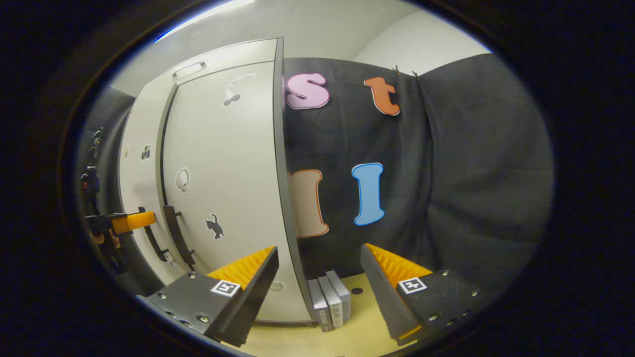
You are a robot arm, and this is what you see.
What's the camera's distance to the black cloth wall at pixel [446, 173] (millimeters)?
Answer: 569
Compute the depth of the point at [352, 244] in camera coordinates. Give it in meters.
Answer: 0.67
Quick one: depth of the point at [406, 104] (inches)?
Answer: 24
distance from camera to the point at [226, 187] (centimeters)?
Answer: 24
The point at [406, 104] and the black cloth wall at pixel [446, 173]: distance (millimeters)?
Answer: 428
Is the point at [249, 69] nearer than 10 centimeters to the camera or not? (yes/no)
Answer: no
